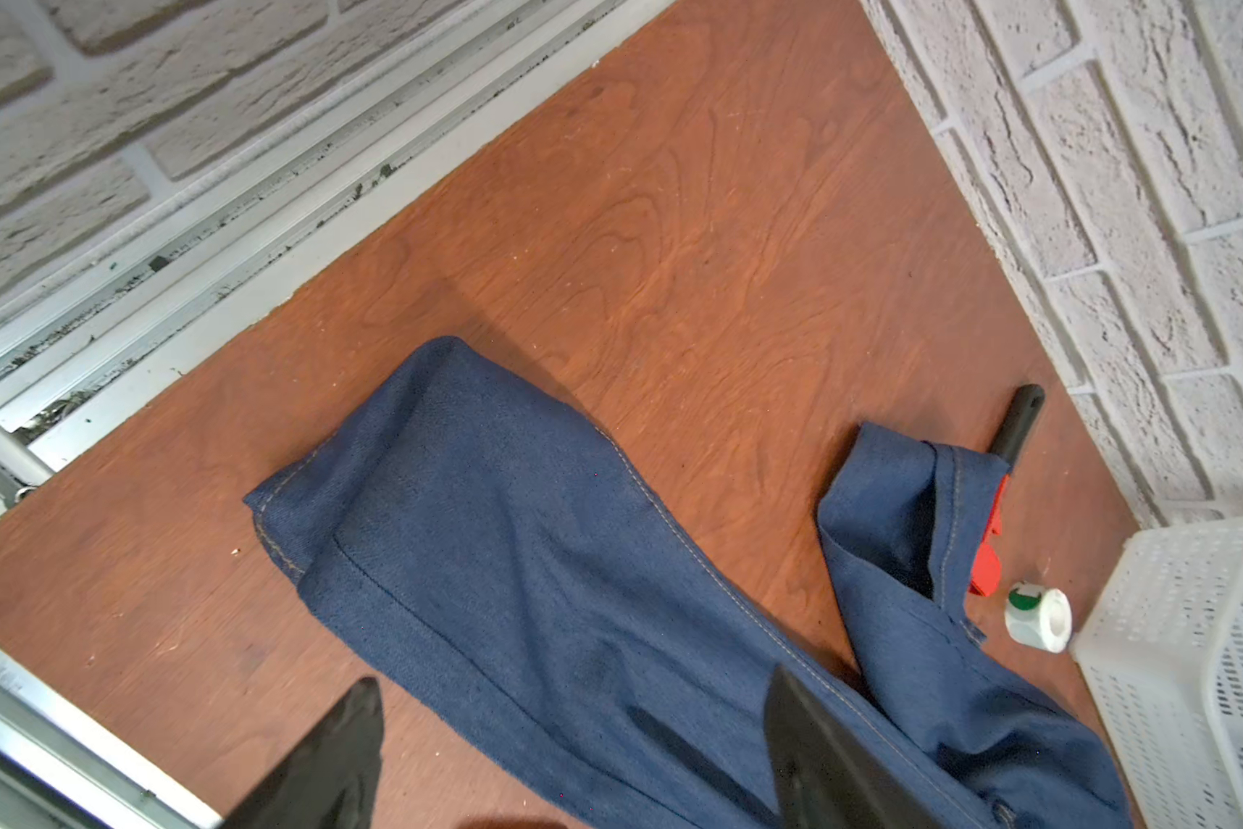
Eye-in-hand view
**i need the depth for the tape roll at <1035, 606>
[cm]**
45.0

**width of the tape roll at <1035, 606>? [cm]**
6.4

